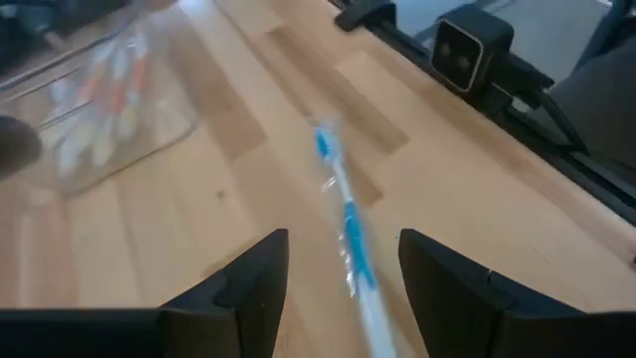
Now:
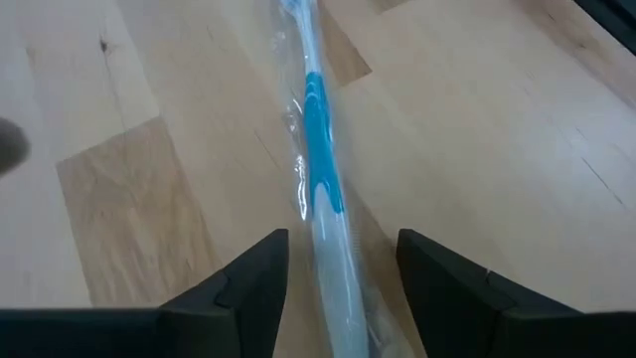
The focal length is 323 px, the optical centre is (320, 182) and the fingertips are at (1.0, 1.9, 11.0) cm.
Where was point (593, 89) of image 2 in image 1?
[530, 196]
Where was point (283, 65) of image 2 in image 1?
[331, 202]
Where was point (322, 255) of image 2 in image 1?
[367, 319]
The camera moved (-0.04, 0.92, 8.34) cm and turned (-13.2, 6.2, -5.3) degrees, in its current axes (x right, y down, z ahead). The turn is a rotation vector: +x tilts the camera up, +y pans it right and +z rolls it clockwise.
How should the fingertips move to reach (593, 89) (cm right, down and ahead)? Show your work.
In image 1: (530, 196)
Lens distortion: small
With the camera's turn undone = (530, 196) rotated by (13.2, -6.2, 5.3) degrees = (486, 139)
Disparity in x = 486 - 593 = -107 px
Pixels from centre = 486 - 320 = 166 px
Depth = (focal length · move right - pixels from centre · move ahead) / disparity = (323 · (-0.04) - 166 · 8.34) / (-107) = (-12.92 - 1384.44) / (-107) = -1397.36 / (-107) = 13.1 cm
Right of the camera ≈ 11.3 cm
Down from the camera ≈ -3.8 cm
From the fingertips = (right, down, depth) - fingertips = (11.3, -3.8, 13.1) - (1.0, 1.9, 11.0) = (10.3, -5.7, 2.1) cm
Is that point where the fingertips would close? no
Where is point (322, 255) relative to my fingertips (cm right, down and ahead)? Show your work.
In image 1: (367, 319)
Lens distortion: small, but the point shifts too little to triangulate reliably
Depth ≈ 11.1 cm
Right of the camera = (x - centre x) · depth / focal length = (322 - 320) · 11.1 / 323 = 0.1 cm
Down from the camera = (y - centre y) · depth / focal length = (255 - 182) · 11.1 / 323 = 2.5 cm
From the fingertips = (right, down, depth) - fingertips = (0.1, 2.5, 11.1) - (1.0, 1.9, 11.0) = (-0.9, 0.6, 0.1) cm
Is that point where the fingertips would close? yes
